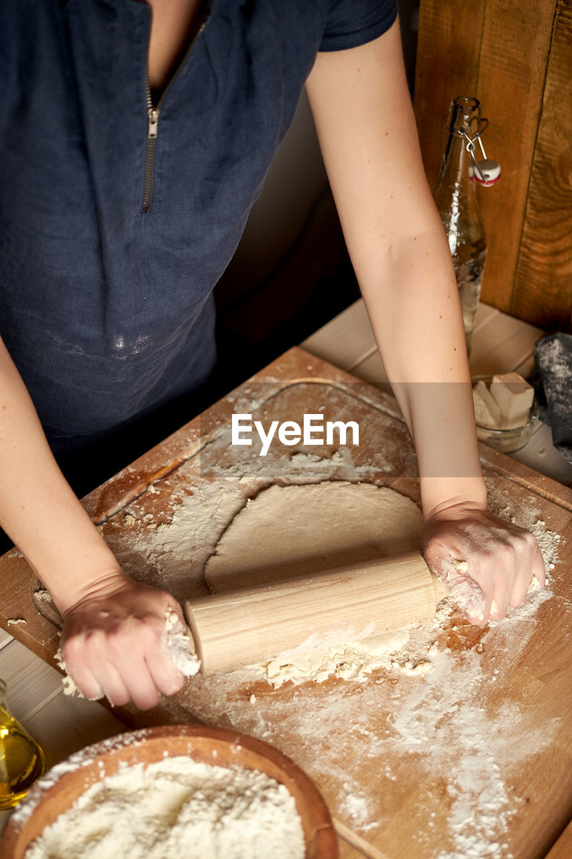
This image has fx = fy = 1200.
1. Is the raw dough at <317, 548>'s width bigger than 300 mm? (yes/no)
no
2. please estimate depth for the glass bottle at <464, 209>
Its depth is about 128.5 cm.
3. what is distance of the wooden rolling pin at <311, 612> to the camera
It's roughly 98.7 cm from the lens.
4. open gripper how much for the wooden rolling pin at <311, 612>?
About 5.3 cm, judging by the image.
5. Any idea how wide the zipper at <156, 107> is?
Best guess: 1.0 cm.
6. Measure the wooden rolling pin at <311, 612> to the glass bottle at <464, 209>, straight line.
About 51.7 cm, straight-line.
